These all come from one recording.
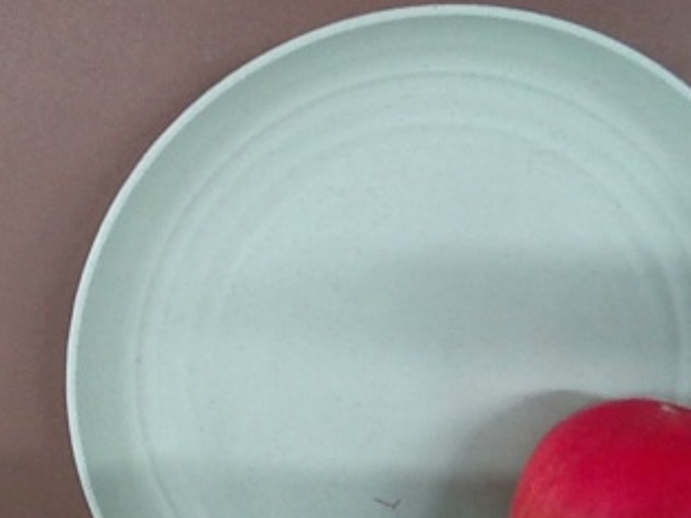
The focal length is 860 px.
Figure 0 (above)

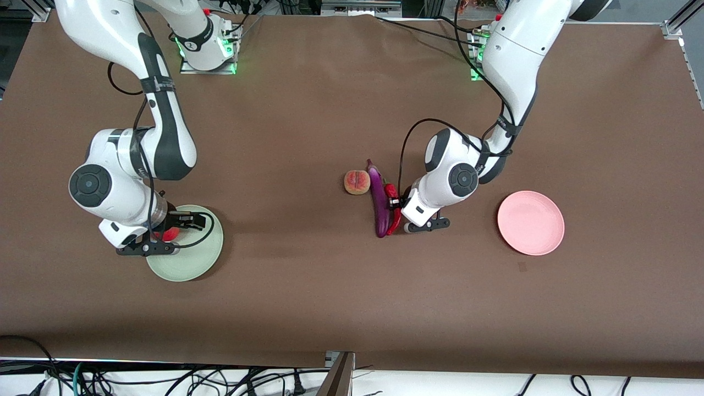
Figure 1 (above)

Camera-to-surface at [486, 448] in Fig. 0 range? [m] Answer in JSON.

{"value_m": 0.280}

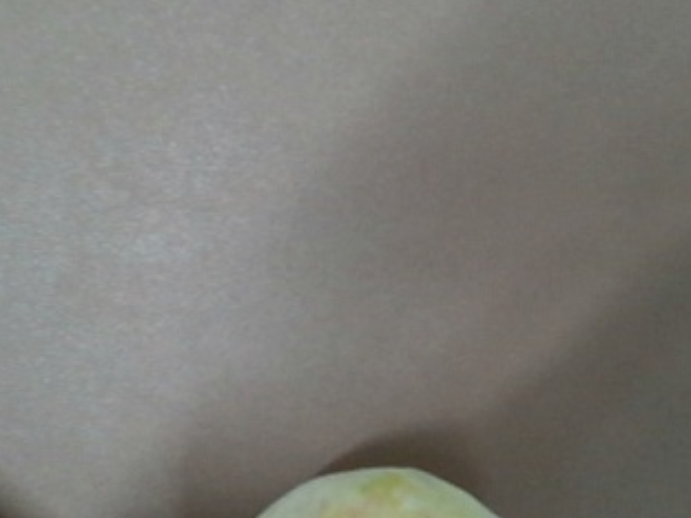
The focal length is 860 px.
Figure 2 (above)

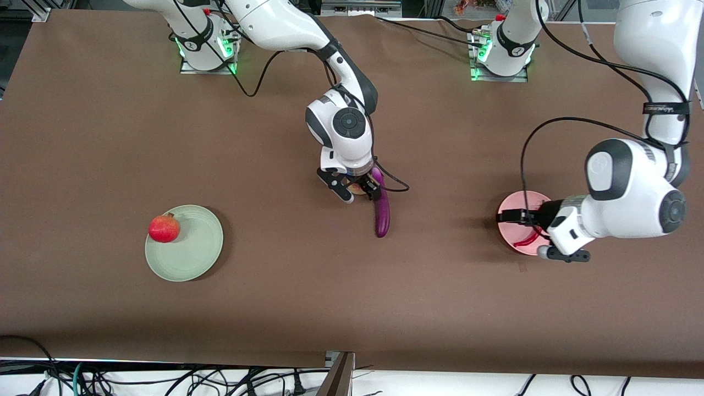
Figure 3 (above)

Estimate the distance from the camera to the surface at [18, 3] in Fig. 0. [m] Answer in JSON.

{"value_m": 0.263}

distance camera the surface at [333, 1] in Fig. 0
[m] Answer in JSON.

{"value_m": 0.267}

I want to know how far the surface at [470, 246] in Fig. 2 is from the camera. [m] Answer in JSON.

{"value_m": 0.170}

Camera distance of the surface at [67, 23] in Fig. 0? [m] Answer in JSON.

{"value_m": 0.264}

